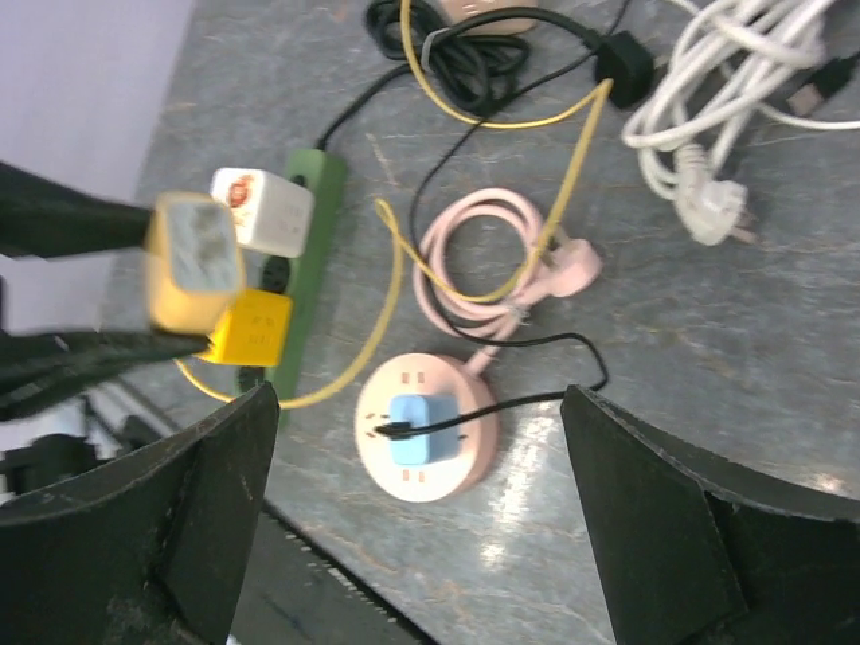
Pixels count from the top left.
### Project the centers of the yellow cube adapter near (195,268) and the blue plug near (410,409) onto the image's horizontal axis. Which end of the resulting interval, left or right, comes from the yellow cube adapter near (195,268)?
left

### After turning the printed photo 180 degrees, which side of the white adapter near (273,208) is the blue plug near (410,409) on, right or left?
left

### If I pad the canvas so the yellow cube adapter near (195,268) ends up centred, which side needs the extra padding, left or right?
left

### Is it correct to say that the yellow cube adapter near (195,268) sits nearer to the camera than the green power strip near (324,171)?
yes

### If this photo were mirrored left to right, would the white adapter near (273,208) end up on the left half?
no

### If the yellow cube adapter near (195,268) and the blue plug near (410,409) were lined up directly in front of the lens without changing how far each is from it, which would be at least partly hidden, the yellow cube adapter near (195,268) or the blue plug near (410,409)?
the blue plug

